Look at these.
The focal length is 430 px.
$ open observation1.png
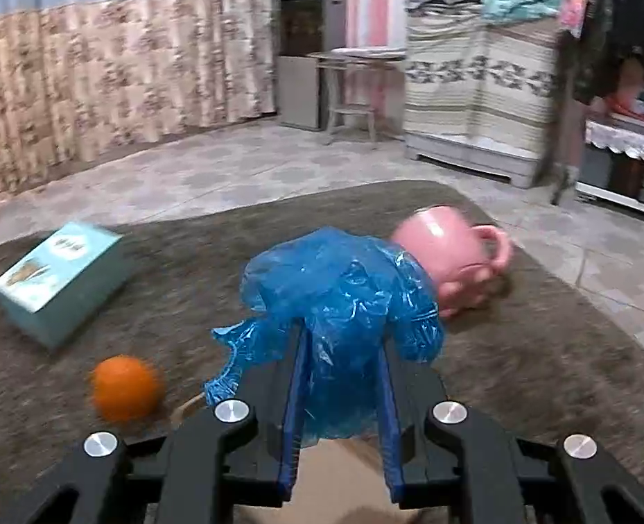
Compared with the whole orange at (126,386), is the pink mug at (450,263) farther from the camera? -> yes
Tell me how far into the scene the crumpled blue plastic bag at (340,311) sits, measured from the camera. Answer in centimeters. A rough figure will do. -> ~11 centimeters
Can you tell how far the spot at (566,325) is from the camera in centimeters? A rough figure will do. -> ~31 centimeters
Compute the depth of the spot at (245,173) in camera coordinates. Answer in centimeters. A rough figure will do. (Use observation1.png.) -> ~206 centimeters
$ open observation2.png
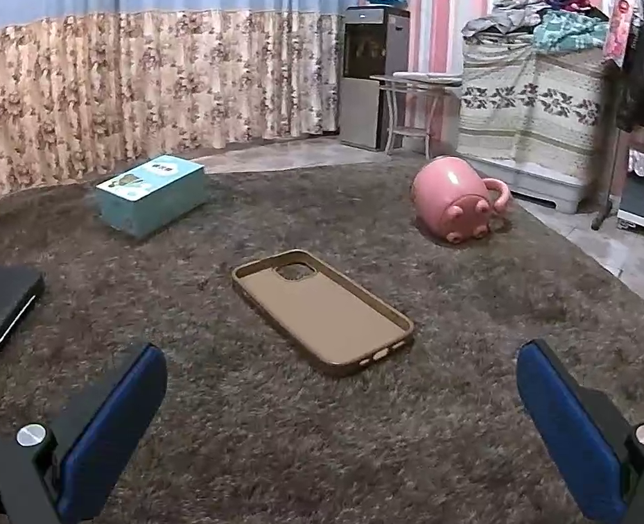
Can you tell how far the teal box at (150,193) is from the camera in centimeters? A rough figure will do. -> ~41 centimeters
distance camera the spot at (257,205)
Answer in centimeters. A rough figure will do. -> ~48 centimeters
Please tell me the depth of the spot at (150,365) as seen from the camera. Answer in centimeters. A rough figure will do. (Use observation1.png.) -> ~28 centimeters
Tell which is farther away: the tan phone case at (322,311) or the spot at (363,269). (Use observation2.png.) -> the spot at (363,269)
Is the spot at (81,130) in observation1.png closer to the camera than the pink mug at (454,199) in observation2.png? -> no
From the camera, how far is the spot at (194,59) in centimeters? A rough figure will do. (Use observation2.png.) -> ~232 centimeters
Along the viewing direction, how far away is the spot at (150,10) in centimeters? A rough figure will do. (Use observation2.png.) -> ~200 centimeters
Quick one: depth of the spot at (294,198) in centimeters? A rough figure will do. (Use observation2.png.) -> ~49 centimeters
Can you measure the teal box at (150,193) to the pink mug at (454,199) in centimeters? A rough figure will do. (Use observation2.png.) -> ~30 centimeters
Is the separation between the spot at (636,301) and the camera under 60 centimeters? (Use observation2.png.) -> yes
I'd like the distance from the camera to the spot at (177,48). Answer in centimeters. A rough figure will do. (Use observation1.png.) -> ~228 centimeters
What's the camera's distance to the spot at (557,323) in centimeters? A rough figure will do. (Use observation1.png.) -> ~31 centimeters
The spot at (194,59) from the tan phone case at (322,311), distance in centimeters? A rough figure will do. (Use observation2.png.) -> ~250 centimeters
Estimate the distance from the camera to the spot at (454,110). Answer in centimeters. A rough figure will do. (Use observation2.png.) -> ~249 centimeters
